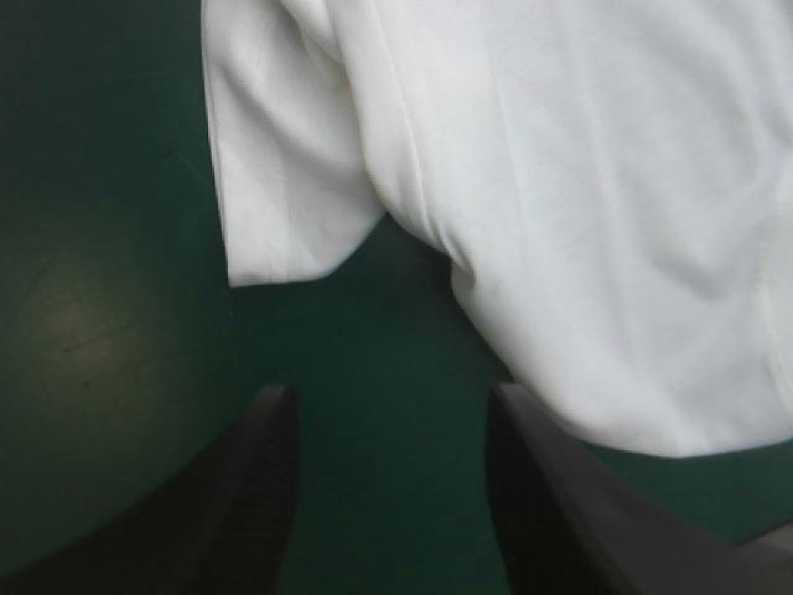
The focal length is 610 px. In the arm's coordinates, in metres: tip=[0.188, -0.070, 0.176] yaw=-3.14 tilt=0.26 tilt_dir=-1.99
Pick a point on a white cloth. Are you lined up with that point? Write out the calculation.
White cloth: pixel (590, 151)
Spot straight below the gripper: (366, 321)
Gap right in the picture ≈ 0.080 m
Gap up in the picture ≈ 0.057 m
Picture right, in the arm's axes = (cos(yaw), sin(yaw)) = (cos(-3.14), sin(-3.14)) = (-1.000, -0.002)
Picture up, in the arm's axes = (-sin(yaw), cos(yaw)) = (0.002, -1.000)
Move = gap right × picture right + gap up × picture up = 0.080 × (-1.000, -0.002) + 0.057 × (0.002, -1.000) = (-0.080, -0.057) m
New position = tip + move = (0.188, -0.070) + (-0.080, -0.057) = (0.108, -0.127) m
Length of the move = √((-0.080)² + (-0.057)²) = 0.098 m
Lined up (within 0.02 m)? 0.098 ≥ 0.02, so no
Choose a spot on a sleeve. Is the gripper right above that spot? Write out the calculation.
Sleeve: pixel (299, 203)
Spot straight below the gripper: (366, 321)
Gap right in the picture ≈ -0.021 m
Gap up in the picture ≈ 0.042 m
Picture right, in the arm's axes = (cos(yaw), sin(yaw)) = (cos(-3.14), sin(-3.14)) = (-1.000, -0.002)
Picture up, in the arm's axes = (-sin(yaw), cos(yaw)) = (0.002, -1.000)
Move = gap right × picture right + gap up × picture up = -0.021 × (-1.000, -0.002) + 0.042 × (0.002, -1.000) = (0.021, -0.042) m
New position = tip + move = (0.188, -0.070) + (0.021, -0.042) = (0.209, -0.112) m
Length of the move = √(0.021² + (-0.042)²) = 0.047 m
Lined up (within 0.02 m)? 0.047 ≥ 0.02, so no
